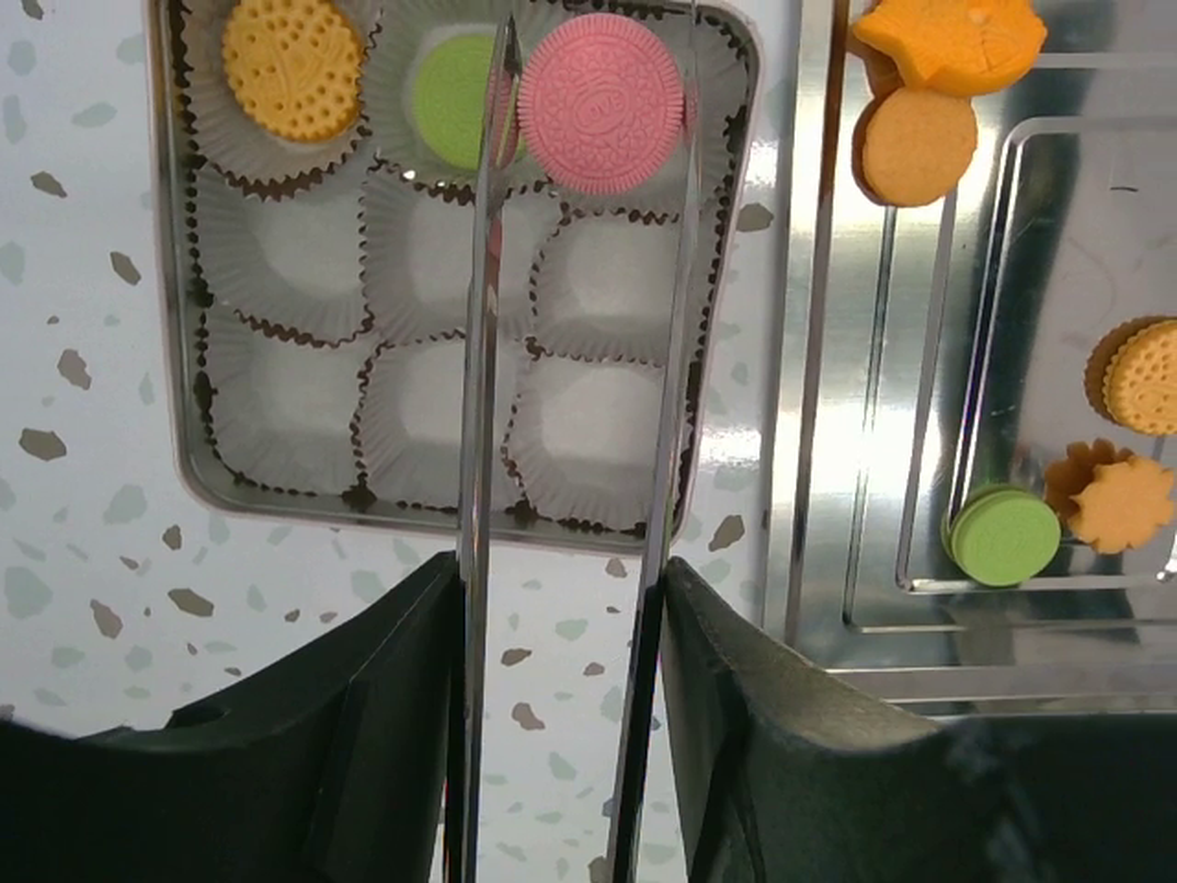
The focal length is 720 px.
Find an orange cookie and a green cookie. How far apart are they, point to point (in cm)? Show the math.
Orange cookie: at (289, 67), depth ≈ 24.1 cm
Green cookie: at (455, 100), depth ≈ 24.9 cm
Offset in the image plane ≈ 5.5 cm
Depth offset = 24.9 - 24.1 = 0.8 cm
Straight-line distance = sqrt(offset in the image plane^2 + depth offset^2) = sqrt(5.5^2 + 0.8^2) = 5.6 cm
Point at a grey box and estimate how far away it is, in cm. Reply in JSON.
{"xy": [175, 368], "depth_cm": 24.3}
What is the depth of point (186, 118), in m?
0.231
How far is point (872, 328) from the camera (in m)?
0.291
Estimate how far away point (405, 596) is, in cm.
11.4
